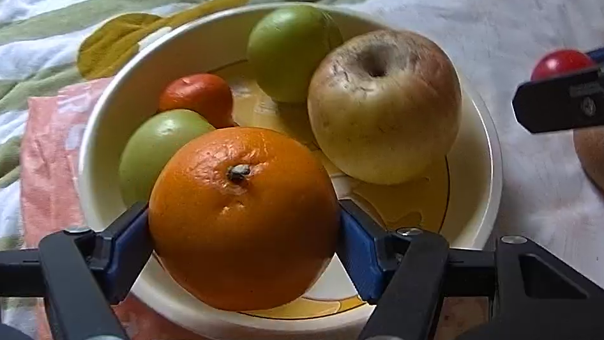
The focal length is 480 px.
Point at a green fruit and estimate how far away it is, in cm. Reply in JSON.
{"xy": [292, 52], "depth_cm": 24.4}
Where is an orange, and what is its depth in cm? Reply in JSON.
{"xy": [244, 216], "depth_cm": 12.2}
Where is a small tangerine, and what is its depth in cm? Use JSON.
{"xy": [198, 96], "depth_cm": 24.2}
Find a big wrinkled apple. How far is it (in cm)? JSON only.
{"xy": [384, 104], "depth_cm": 19.1}
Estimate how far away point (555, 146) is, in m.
0.242
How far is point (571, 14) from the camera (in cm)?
32.6
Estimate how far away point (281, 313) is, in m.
0.187
